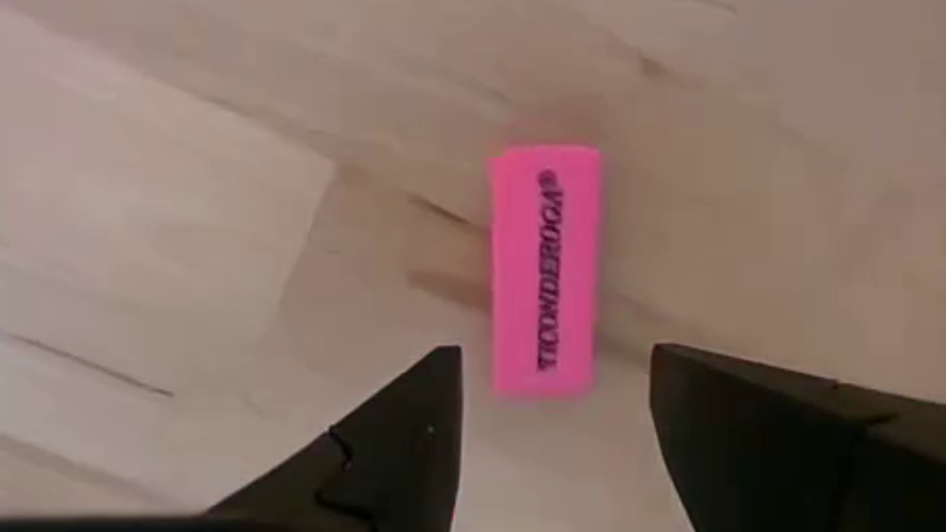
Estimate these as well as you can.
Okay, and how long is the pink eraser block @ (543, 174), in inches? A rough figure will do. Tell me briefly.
Along its longest axis, the pink eraser block @ (543, 174) measures 2 inches.
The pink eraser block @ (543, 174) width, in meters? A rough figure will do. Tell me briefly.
The width of the pink eraser block @ (543, 174) is 0.02 meters.
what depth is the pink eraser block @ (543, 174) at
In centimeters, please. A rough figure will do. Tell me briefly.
From the lens, the pink eraser block @ (543, 174) is about 13 centimeters away.
